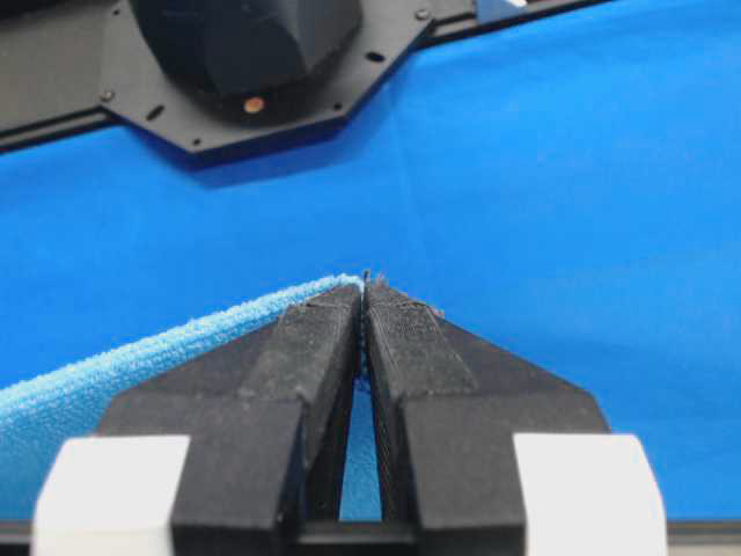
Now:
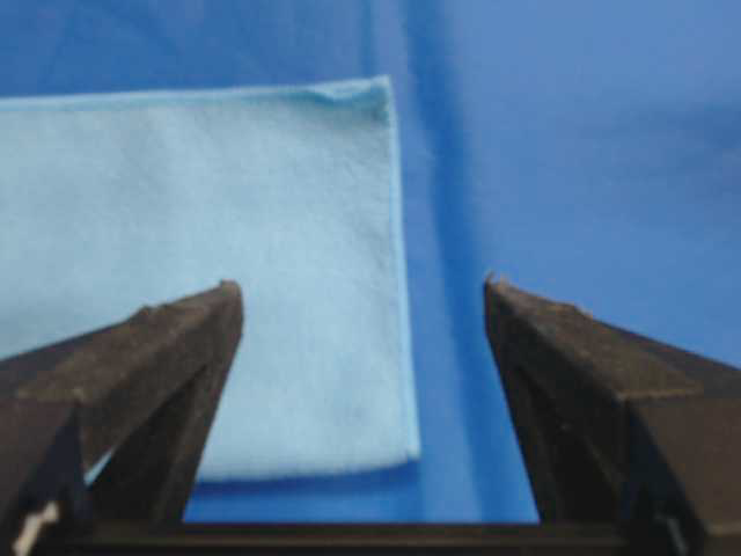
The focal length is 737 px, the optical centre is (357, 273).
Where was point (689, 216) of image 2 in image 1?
out of view
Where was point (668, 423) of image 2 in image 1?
on the gripper
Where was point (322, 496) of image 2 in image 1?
out of view
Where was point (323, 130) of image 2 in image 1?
out of view
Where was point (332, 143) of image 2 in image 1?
out of view
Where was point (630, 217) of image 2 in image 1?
out of view
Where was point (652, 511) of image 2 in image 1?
on the gripper
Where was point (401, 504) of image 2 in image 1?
out of view
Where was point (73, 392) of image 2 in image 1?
on the gripper
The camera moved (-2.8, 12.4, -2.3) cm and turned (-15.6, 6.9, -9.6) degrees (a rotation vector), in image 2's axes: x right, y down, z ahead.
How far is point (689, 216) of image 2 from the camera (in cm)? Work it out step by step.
In image 1: out of view, so can't triangulate
Estimated depth ≈ 26.7 cm
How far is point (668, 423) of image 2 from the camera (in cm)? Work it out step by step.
In image 1: it moves with the camera, so can't triangulate
Estimated depth ≈ 8.9 cm
